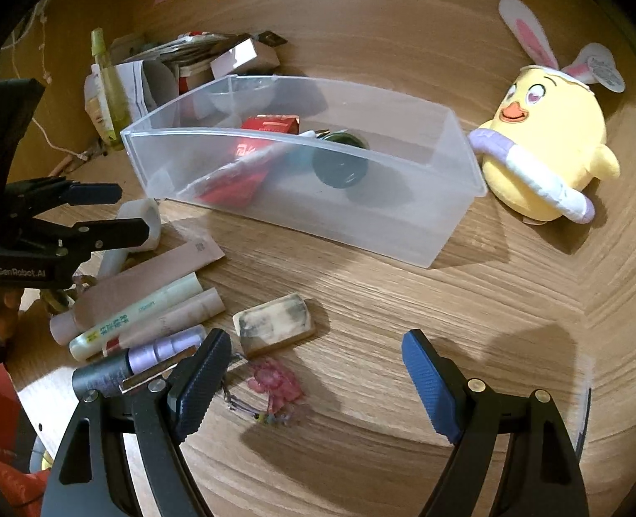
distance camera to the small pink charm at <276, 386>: 115 mm
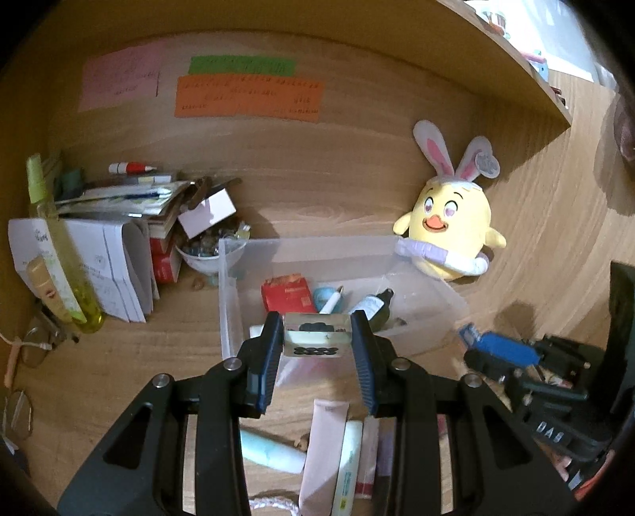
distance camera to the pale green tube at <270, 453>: 145 mm
